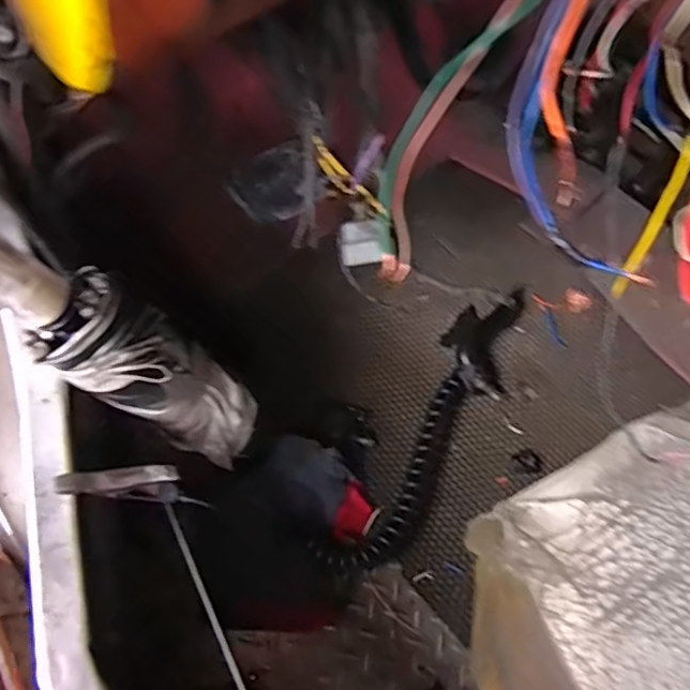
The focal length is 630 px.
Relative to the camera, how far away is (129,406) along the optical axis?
41.8 centimetres

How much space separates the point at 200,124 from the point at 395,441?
0.370 metres

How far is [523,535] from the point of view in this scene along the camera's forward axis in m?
0.270

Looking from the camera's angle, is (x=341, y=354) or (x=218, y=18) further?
(x=341, y=354)

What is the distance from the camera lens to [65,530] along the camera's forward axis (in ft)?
1.120

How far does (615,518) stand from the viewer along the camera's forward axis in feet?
0.851

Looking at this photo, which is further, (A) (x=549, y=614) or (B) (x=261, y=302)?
(B) (x=261, y=302)

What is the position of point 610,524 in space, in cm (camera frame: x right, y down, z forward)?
(10.6, 7.3, 25.8)

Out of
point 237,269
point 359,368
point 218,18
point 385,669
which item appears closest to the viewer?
point 218,18

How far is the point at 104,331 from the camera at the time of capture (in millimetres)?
365

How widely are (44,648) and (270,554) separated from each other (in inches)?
11.23

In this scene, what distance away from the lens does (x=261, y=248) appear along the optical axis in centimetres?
71.8

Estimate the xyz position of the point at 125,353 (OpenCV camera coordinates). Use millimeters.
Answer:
(-133, 5, 377)

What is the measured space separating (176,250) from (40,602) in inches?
16.65

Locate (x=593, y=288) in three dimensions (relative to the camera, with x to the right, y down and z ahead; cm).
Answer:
(26.9, -5.9, 71.9)

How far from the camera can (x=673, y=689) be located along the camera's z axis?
0.220m

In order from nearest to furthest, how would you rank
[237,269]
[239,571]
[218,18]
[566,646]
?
[566,646], [218,18], [239,571], [237,269]

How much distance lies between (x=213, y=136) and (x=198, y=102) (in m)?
0.035

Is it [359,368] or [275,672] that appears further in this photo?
[359,368]

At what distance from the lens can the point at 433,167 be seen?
79.0 cm

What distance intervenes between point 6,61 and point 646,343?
0.628m

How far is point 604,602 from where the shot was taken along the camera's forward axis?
0.238 meters

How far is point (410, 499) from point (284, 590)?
0.145m
